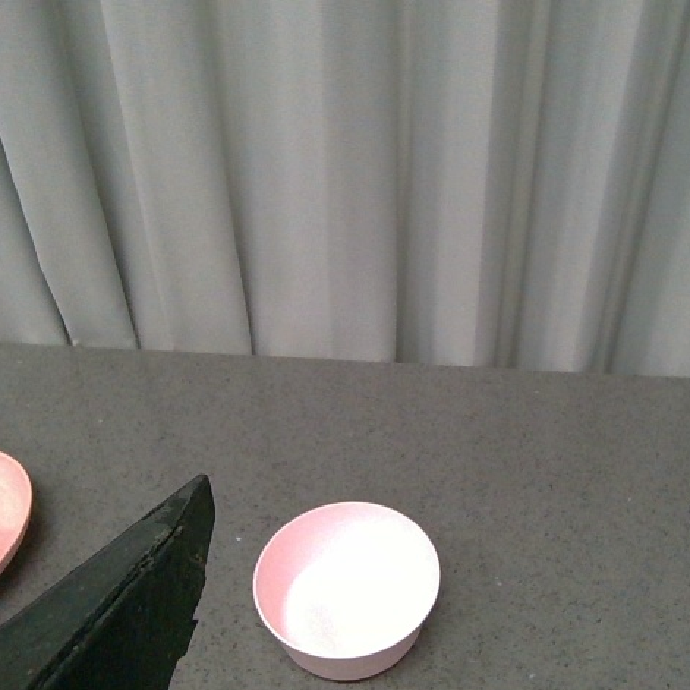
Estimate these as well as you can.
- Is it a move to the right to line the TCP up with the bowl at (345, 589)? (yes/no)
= no
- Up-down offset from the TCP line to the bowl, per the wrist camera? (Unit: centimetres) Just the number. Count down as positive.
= 28.8
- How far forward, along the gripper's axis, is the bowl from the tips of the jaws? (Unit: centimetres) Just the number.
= 20.7
